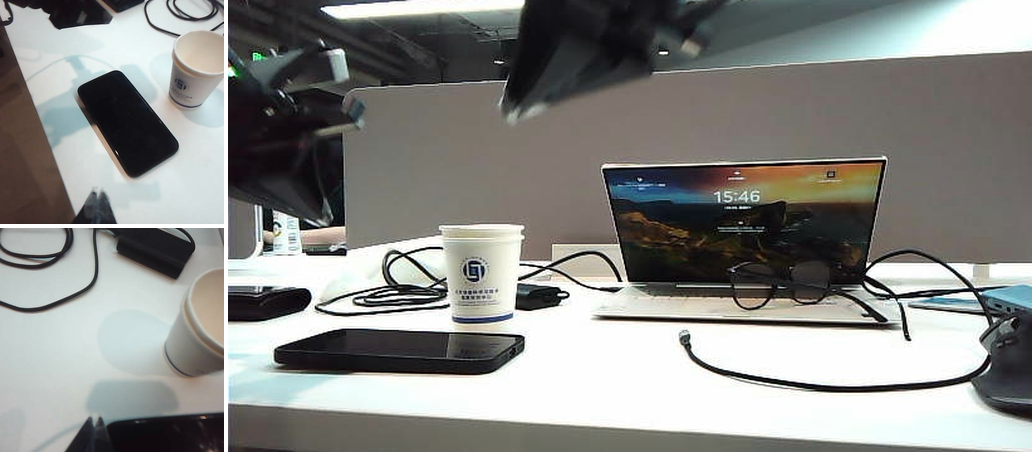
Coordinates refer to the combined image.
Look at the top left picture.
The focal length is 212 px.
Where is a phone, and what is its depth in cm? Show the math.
Position in the image: (127, 121)
Opposite edges: (99, 138), (149, 106)
Apparent size = sqrt((149 - 99)^2 + (138 - 106)^2) = 59 px
Physical size ≈ 8.8 cm
Depth = focal length * physical size / apparent size = 212 * 8.8 / 59 = 31.6 cm
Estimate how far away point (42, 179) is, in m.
1.02
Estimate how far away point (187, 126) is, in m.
0.30
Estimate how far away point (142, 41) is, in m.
0.40
